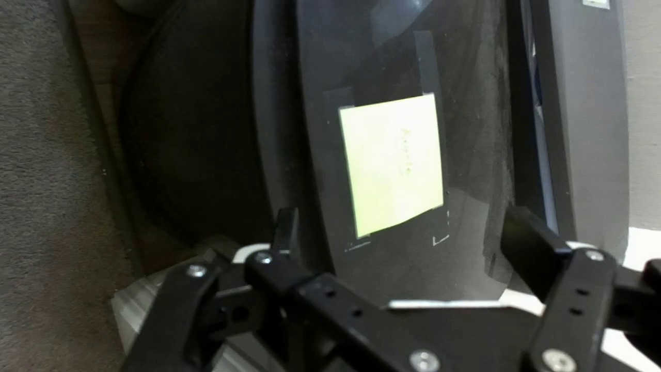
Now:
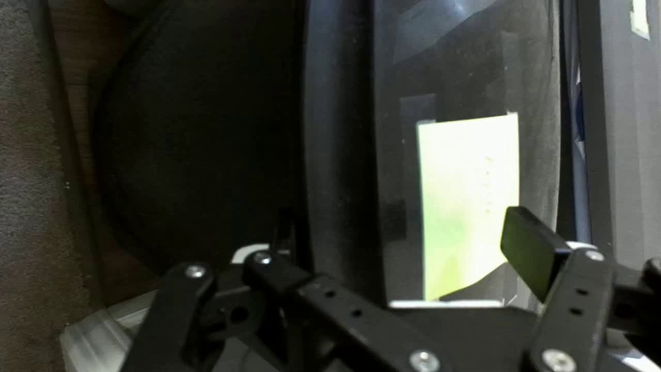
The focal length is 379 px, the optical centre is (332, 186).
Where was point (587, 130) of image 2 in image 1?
[543, 97]
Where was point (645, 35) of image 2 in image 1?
[603, 5]
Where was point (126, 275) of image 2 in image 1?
[161, 248]
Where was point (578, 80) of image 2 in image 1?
[534, 53]
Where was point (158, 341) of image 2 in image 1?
on the gripper
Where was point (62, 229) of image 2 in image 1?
[104, 210]
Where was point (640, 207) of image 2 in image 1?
[596, 159]
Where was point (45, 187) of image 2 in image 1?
[86, 175]
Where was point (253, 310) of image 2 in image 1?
on the gripper
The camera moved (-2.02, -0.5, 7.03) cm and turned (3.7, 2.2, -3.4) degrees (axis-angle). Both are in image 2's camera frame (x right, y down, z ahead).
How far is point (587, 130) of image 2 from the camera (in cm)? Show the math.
Same point in image 1: (543, 97)
Lens distortion: small
With the camera's turn undone = (543, 97) rotated by (-3.7, -2.2, 3.4) degrees = (526, 136)
Parallax in x = 526 − 587 = -61 px
Pixels from centre = 526 − 332 = 194 px
Depth = (focal length × move right − pixels from centre × move ahead) ÷ parallax = (379 × (-2.02) − 194 × 7.03) ÷ (-61) = (-765.58 − 1363.82) ÷ (-61) = -2129.4 ÷ (-61) = 34.9 cm
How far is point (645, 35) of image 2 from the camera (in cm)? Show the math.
Same point in image 1: (603, 5)
Lens distortion: small
With the camera's turn undone = (603, 5) rotated by (-3.7, -2.2, 3.4) degrees = (584, 53)
Parallax in x = 584 − 645 = -61 px
Pixels from centre = 584 − 332 = 252 px
Depth = (focal length × move right − pixels from centre × move ahead) ÷ parallax = (379 × (-2.02) − 252 × 7.03) ÷ (-61) = (-765.58 − 1771.56) ÷ (-61) = -2537.14 ÷ (-61) = 41.6 cm
